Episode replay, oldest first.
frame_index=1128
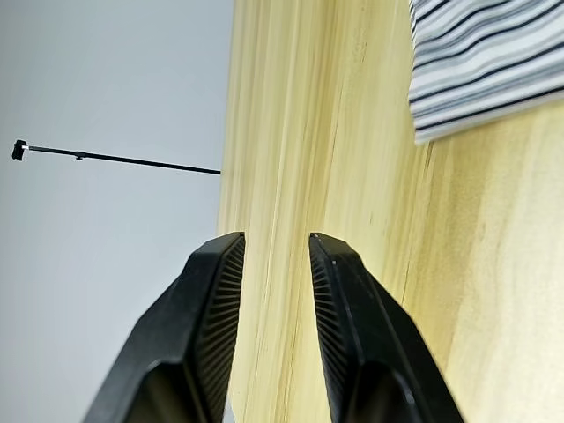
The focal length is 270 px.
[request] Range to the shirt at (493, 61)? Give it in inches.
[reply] 5.3 inches
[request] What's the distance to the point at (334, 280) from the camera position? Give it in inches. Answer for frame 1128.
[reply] 2.6 inches
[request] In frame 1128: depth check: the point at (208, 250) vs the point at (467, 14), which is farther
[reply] the point at (467, 14)
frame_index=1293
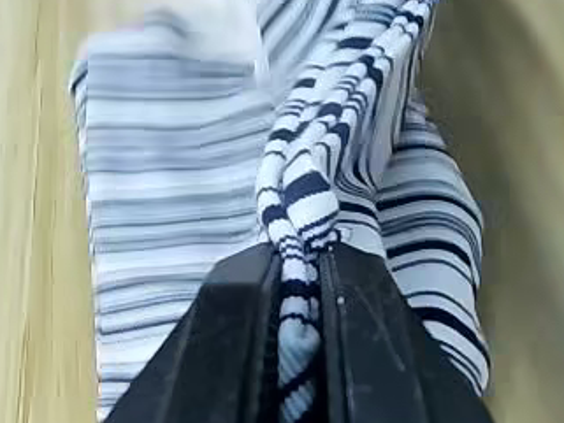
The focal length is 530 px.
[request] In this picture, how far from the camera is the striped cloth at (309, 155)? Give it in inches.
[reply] 4.1 inches
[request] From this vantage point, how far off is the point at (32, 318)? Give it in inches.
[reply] 9.9 inches
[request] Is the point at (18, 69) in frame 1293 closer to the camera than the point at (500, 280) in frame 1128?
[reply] no
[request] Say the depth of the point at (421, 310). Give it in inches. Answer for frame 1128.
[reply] 6.5 inches
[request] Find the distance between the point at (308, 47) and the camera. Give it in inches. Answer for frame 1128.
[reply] 13.1 inches
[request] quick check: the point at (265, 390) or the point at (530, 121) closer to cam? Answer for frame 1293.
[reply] the point at (265, 390)
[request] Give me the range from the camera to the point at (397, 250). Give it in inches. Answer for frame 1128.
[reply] 7.4 inches
